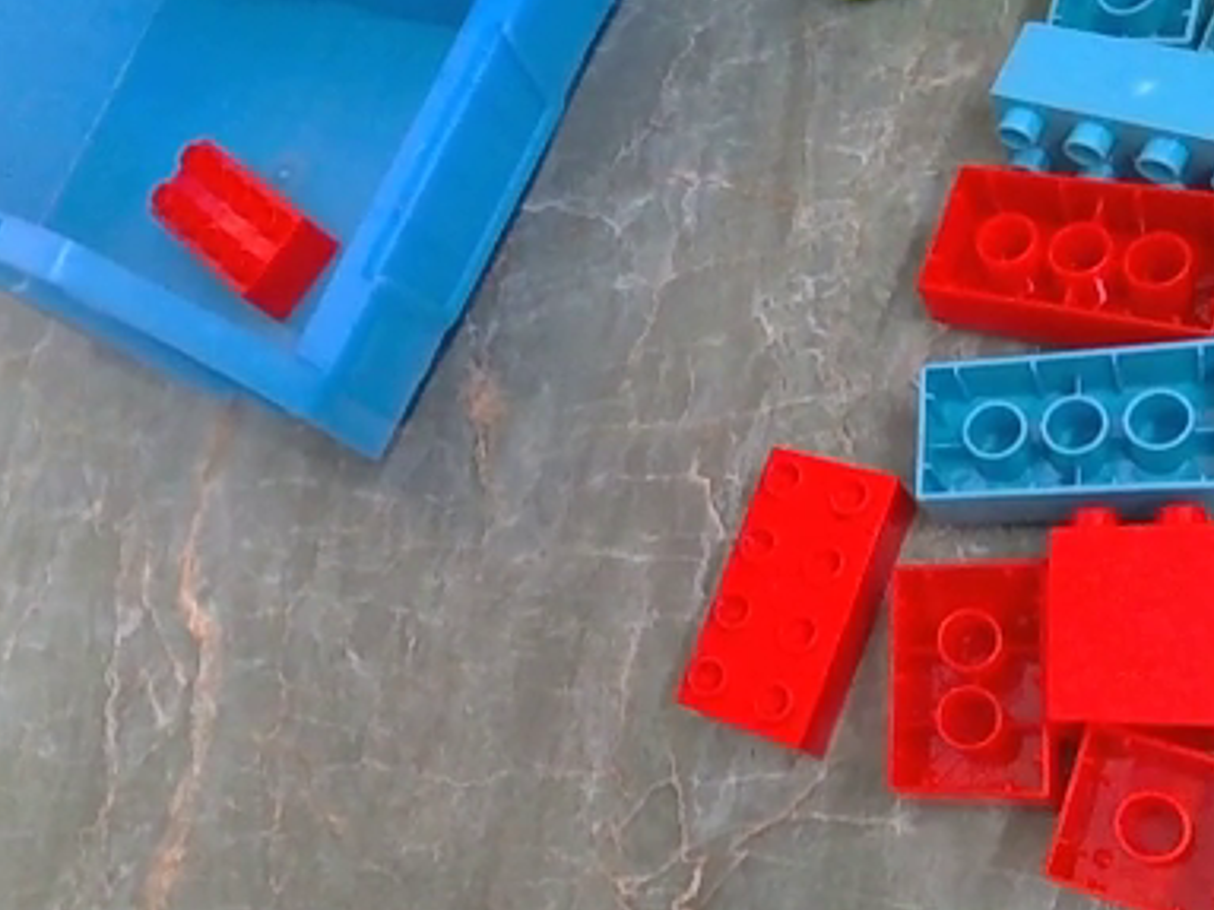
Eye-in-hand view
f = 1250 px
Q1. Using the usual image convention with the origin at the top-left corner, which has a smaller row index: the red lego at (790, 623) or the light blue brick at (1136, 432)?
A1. the light blue brick

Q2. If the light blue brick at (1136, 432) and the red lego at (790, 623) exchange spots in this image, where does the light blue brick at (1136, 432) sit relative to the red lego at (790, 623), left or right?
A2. left

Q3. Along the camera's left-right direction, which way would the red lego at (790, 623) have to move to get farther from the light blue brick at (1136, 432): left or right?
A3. left

